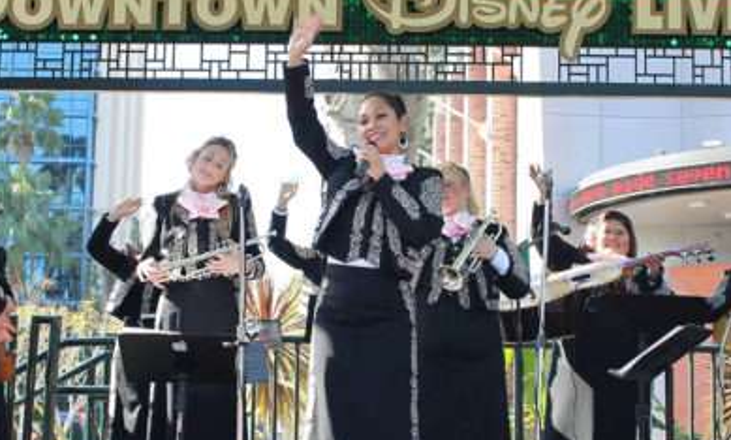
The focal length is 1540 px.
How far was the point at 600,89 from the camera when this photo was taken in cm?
866

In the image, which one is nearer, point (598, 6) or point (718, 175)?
point (598, 6)

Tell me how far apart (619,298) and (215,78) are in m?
2.79

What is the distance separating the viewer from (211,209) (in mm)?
8113

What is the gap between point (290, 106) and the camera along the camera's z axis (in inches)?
255

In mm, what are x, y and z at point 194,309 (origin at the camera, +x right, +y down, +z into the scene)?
(-911, 476, 8189)

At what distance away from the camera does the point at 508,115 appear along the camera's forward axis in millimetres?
30076

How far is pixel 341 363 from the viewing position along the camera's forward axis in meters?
6.31

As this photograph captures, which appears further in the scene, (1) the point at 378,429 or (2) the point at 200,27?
(2) the point at 200,27

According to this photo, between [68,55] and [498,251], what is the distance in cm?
286

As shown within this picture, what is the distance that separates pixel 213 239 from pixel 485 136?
75.0 ft

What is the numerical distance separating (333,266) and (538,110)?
69.9 ft

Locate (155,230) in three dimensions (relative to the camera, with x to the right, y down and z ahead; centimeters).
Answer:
(-113, 6, 826)

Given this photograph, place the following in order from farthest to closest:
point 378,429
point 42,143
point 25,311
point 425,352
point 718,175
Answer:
1. point 42,143
2. point 25,311
3. point 718,175
4. point 425,352
5. point 378,429

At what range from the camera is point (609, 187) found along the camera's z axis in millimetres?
20416

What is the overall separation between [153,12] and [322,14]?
959 mm

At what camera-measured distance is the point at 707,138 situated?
27580mm

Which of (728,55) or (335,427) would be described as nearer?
(335,427)

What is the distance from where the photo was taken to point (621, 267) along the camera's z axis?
27.1 feet

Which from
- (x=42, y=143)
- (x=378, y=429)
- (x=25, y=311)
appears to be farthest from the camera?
(x=42, y=143)

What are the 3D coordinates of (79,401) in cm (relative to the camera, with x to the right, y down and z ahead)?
(-340, 216, 1825)

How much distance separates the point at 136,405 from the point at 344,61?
228 centimetres

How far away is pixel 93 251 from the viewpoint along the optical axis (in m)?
8.45
